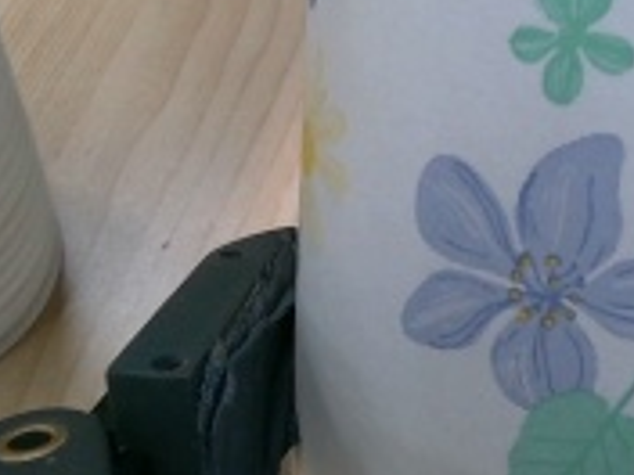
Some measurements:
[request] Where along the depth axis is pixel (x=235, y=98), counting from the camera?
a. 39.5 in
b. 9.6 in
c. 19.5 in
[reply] b
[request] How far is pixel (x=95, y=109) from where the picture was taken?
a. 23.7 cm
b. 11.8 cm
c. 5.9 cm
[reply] a
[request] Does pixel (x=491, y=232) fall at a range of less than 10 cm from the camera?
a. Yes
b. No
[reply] a
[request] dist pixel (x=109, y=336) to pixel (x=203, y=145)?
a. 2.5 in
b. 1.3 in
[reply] a
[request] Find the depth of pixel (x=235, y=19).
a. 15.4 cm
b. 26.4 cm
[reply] b
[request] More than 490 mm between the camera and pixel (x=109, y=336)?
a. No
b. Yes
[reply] a
